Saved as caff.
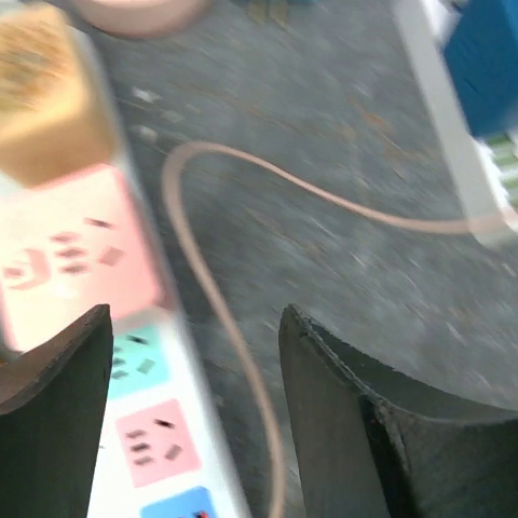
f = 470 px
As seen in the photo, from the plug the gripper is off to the right.
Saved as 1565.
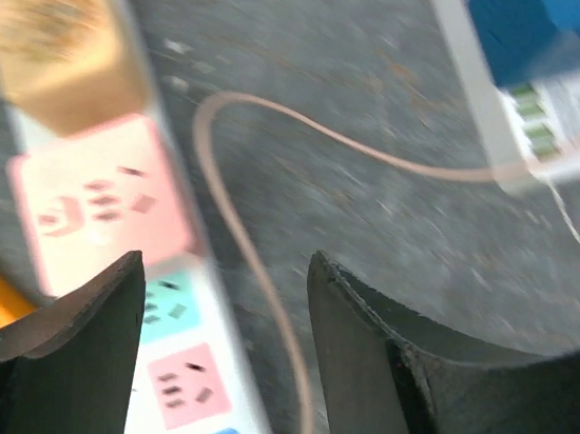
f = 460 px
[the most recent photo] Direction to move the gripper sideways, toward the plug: left.
